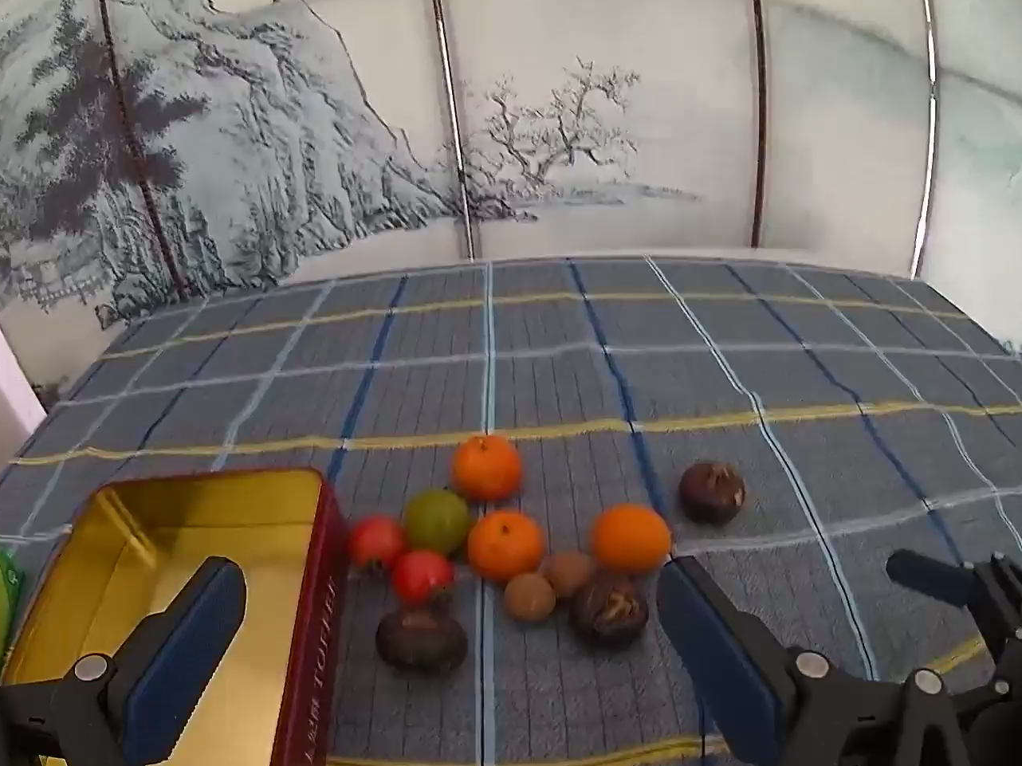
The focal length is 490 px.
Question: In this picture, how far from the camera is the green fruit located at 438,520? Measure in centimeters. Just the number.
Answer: 24.9

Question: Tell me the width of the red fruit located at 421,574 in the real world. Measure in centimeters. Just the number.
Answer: 3.0

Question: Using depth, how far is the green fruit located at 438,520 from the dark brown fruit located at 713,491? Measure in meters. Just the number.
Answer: 0.154

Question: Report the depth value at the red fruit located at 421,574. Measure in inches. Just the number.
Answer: 9.0

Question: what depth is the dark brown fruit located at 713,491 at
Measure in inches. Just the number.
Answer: 9.6

